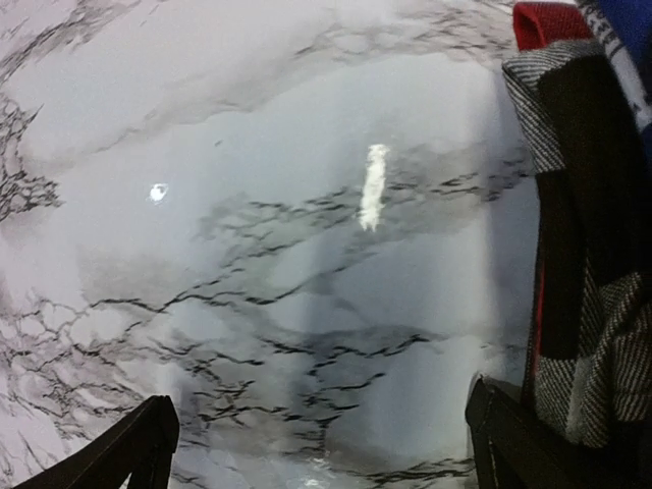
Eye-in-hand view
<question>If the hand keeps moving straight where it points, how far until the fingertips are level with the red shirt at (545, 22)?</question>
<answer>1.7 centimetres</answer>
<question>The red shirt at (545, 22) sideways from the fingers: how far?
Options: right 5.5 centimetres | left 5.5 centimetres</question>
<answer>right 5.5 centimetres</answer>
